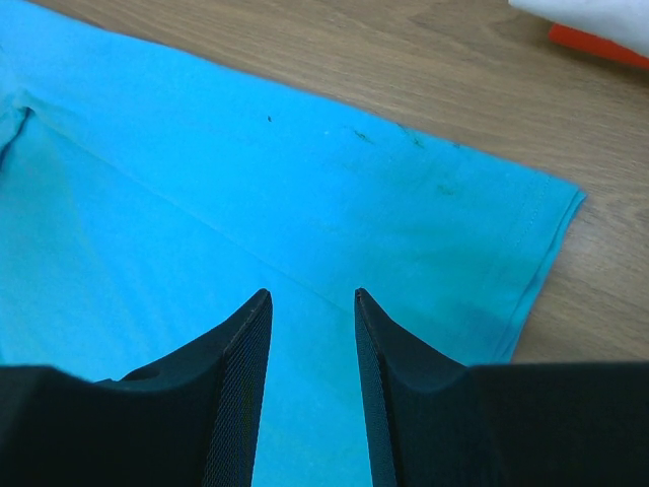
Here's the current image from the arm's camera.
With 18 cm more along my pointing direction, would I still be short of the turquoise cloth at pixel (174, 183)?
a. Yes
b. No
b. No
What lateral correction lines the TCP up with the turquoise cloth?
a. right by 9.7 cm
b. left by 9.7 cm
b. left by 9.7 cm
